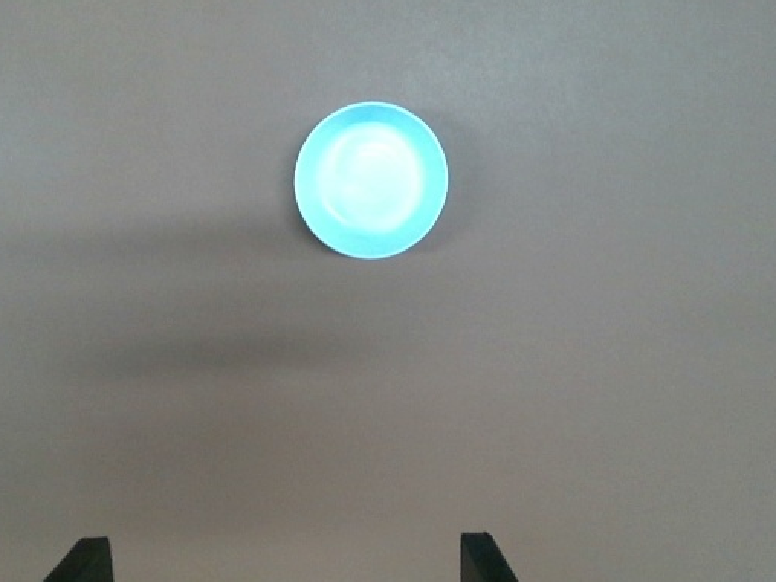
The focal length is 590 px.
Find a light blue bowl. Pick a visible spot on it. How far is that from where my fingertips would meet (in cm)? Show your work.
Where the fingertips would meet: pixel (286, 544), depth ≈ 16.4 cm
Light blue bowl: pixel (371, 167), depth ≈ 49.2 cm
Ahead = object depth − fingertip depth = 49.2 − 16.4 = 32.8 cm
Right of the fingertips ≈ 4.9 cm
Down from the fingertips ≈ -19.5 cm
Total distance = √(ahead² + right² + down²) = √(32.8² + 4.9² + (-19.5)²) = 38.5 cm
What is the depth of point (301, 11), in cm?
46.8
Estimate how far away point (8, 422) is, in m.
0.589
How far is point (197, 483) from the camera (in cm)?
59.9
